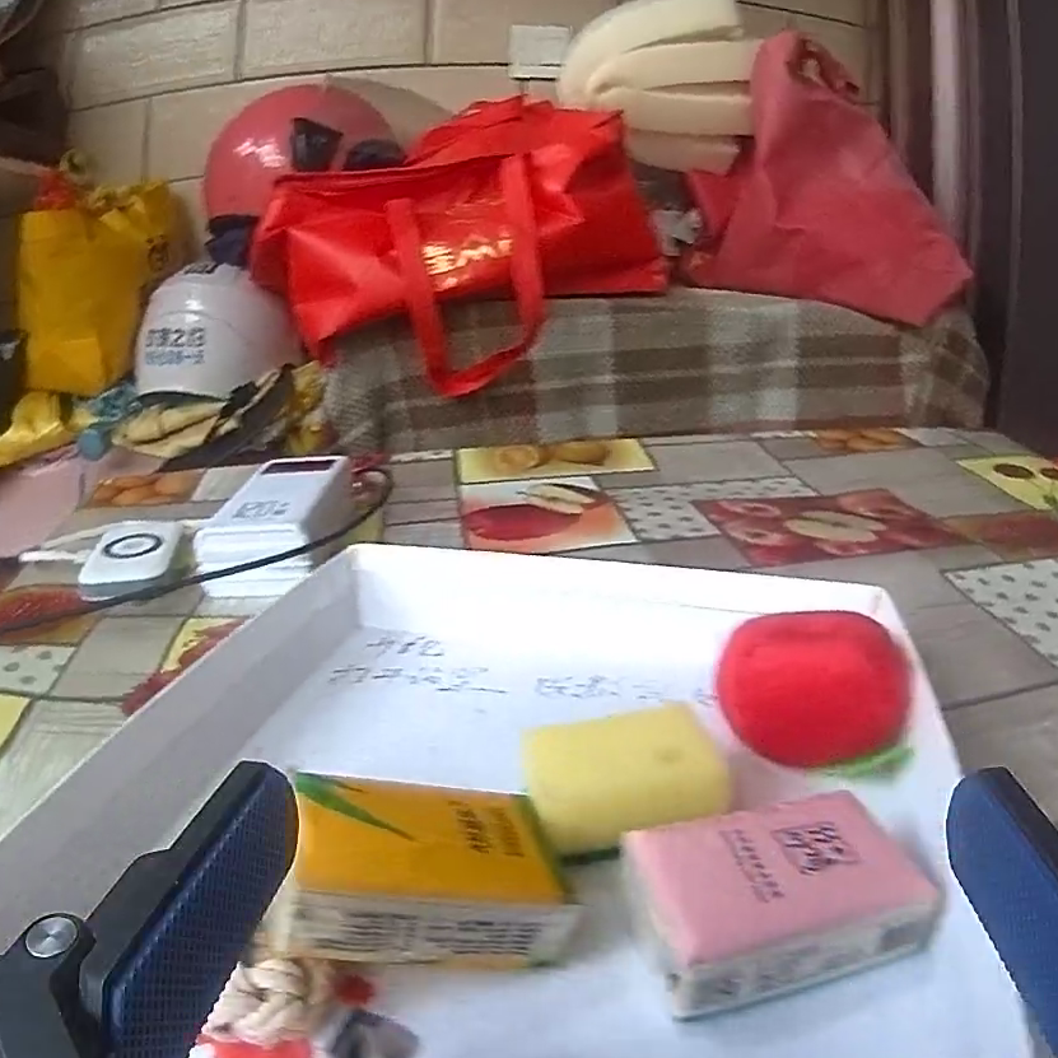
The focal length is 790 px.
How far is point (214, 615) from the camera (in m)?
0.37
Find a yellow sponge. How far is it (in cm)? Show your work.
Pixel: (606, 777)
Edges: (530, 797), (724, 763)
Size in pixels = sqrt((724 - 530)^2 + (797 - 763)^2) = 197 px
True size ≈ 5.9 cm
Depth = focal length * true size / size in pixels = 790 * 5.9 / 197 = 23.7 cm
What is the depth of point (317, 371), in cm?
83.1
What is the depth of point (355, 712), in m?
0.30
